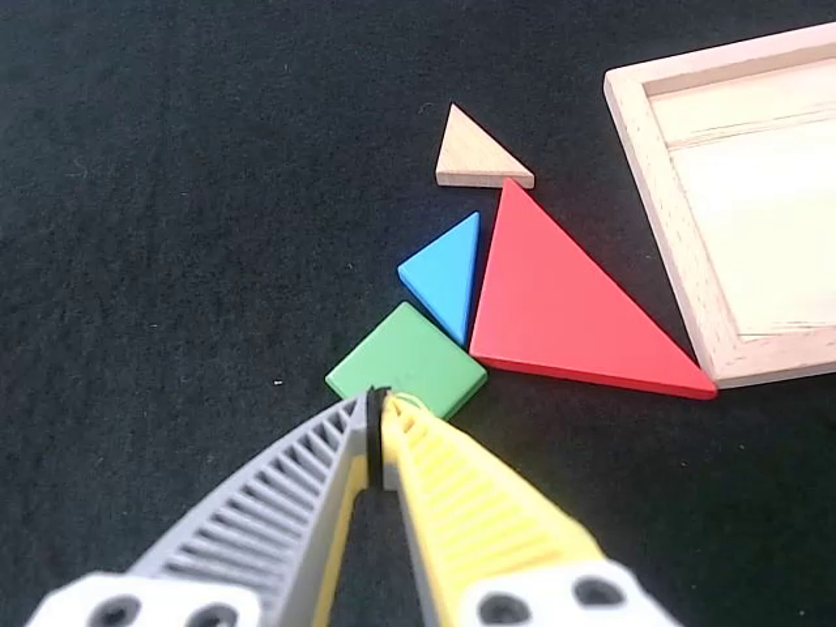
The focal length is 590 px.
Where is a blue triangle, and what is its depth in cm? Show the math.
Pixel: (447, 272)
Edge pixels: (397, 273), (474, 279)
Size in pixels = √((474 - 397)² + (279 - 273)²) = 77 px
Real size ≈ 2.4 cm
Distance from the camera = focal length × real size / size in pixels = 590 × 2.4 / 77 = 18.4 cm
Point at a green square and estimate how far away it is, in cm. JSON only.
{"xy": [408, 363], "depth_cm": 17.0}
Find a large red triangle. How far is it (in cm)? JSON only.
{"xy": [561, 314], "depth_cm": 16.8}
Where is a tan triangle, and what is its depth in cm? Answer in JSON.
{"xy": [477, 154], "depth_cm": 20.1}
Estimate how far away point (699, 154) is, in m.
0.18
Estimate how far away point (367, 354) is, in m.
0.17
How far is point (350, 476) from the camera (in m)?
0.11
